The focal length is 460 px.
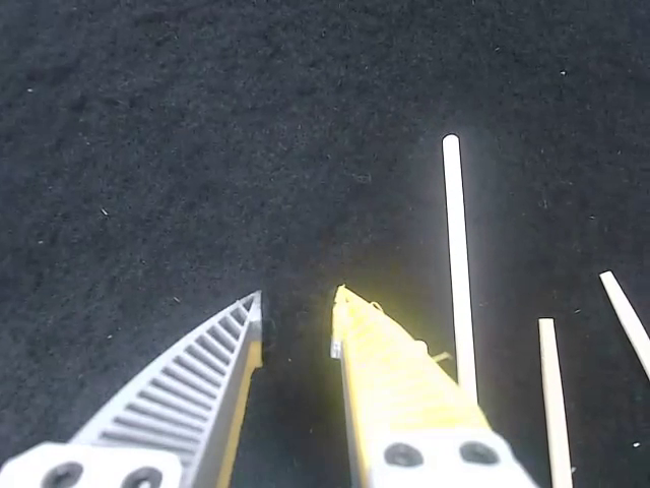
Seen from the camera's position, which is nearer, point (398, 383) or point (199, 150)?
point (398, 383)

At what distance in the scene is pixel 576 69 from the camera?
21.1 centimetres

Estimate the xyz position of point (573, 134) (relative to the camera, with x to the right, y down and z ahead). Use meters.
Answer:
(0.108, -0.047, 0.199)

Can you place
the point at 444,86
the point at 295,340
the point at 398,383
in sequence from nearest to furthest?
the point at 398,383 < the point at 295,340 < the point at 444,86

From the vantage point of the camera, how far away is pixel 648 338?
0.573 ft

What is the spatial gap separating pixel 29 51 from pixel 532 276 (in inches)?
8.33

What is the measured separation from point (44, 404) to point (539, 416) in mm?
164

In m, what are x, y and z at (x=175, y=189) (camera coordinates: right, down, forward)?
(-0.055, -0.020, 0.170)

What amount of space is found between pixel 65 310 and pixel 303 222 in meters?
0.09

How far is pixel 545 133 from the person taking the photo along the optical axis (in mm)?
198

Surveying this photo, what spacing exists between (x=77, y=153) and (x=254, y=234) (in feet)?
0.23

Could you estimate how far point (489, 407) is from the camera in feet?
0.53

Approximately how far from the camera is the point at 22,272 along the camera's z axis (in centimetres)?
15.5

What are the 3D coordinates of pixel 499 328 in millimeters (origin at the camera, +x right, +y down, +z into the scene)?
(64, 31, 169)

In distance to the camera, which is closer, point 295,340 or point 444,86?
point 295,340

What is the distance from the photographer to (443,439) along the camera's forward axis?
8.1 cm

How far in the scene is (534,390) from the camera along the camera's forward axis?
16.3cm

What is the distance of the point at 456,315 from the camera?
0.553 ft

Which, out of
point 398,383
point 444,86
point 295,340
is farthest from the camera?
point 444,86

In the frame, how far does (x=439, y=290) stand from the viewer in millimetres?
171

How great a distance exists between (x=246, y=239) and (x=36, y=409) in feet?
0.28

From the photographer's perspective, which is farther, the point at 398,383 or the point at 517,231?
the point at 517,231

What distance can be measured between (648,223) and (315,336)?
146 mm
